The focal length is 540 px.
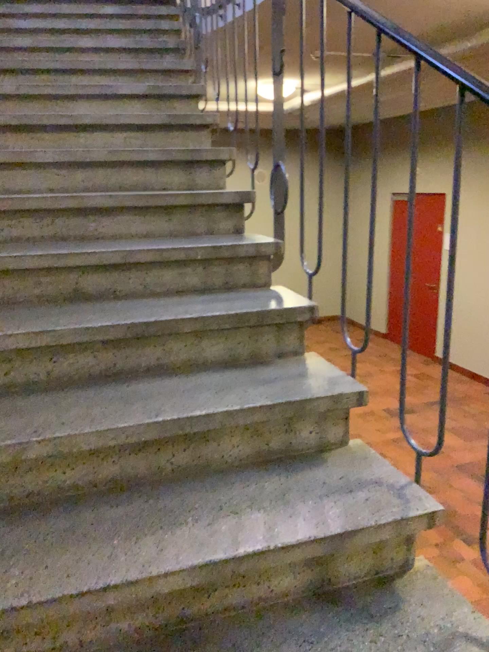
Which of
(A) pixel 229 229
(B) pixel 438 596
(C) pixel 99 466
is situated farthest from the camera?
(A) pixel 229 229

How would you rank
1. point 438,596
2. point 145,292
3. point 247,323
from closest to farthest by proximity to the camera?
1. point 438,596
2. point 247,323
3. point 145,292

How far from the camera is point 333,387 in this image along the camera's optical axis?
142cm

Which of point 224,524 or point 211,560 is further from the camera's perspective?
point 224,524

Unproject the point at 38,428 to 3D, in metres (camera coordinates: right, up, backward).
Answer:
(-0.46, -0.25, -1.22)

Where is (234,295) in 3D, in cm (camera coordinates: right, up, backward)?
(-3, 8, -180)

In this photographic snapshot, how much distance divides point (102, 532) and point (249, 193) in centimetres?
140

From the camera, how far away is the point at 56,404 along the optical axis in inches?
53.4

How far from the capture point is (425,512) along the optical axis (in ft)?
3.90

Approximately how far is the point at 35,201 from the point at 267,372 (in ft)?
3.70

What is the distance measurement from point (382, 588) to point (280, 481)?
12.4 inches

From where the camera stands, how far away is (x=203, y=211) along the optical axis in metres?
2.10

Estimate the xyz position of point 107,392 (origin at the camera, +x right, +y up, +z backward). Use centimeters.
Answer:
(-36, -19, -143)

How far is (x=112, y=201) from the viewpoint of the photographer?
2010mm

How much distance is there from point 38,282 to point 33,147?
0.80 m

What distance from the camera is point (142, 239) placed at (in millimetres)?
2004

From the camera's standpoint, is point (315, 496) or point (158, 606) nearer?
point (158, 606)

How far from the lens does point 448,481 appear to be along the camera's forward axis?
430cm

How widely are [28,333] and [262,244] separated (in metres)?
0.82

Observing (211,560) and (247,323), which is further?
(247,323)

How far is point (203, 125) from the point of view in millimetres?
2459

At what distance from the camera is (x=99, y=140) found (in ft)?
7.68

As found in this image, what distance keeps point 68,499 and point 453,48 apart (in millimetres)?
3900
